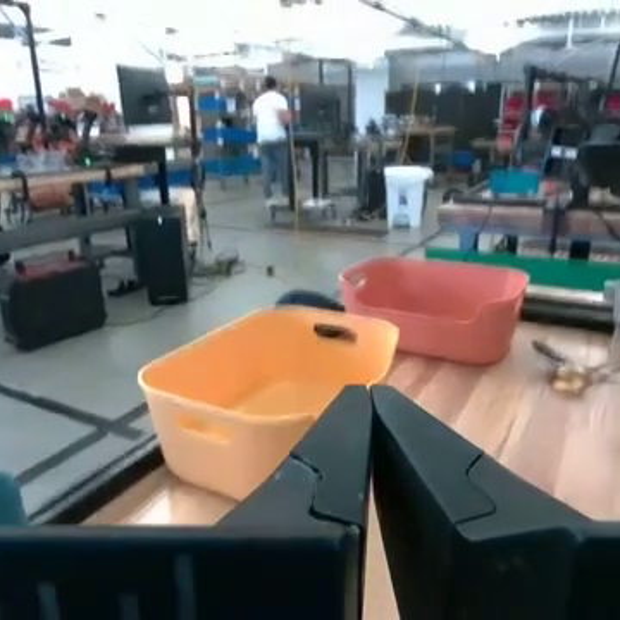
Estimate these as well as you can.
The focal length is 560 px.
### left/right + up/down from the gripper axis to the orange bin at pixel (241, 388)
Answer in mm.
85 millimetres left, then 186 millimetres down

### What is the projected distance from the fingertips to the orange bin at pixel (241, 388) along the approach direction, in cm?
37.1 centimetres

